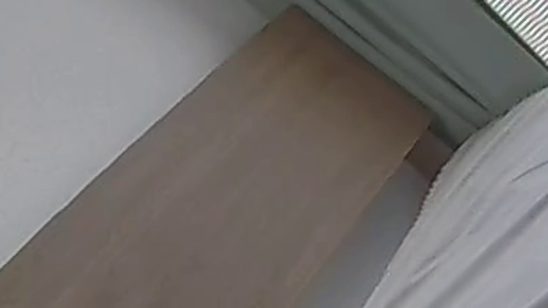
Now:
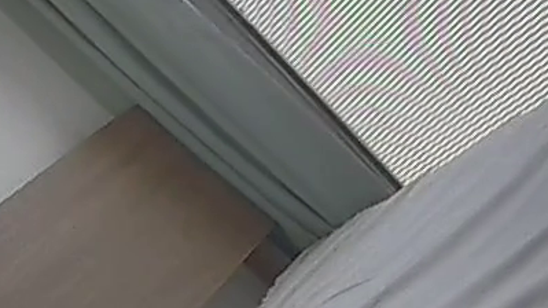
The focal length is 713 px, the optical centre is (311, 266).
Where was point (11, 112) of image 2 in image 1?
[172, 18]
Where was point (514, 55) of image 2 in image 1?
out of view
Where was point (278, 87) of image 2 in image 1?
out of view
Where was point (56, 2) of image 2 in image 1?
out of view
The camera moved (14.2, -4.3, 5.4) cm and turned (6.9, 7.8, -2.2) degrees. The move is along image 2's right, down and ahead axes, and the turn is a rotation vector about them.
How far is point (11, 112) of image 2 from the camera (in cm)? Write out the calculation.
In image 1: (172, 18)
Lens distortion: too large to triangulate
Depth by eye ≈ 135.4 cm
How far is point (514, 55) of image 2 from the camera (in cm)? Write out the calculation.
In image 1: out of view, so can't triangulate
Depth by eye ≈ 112.9 cm
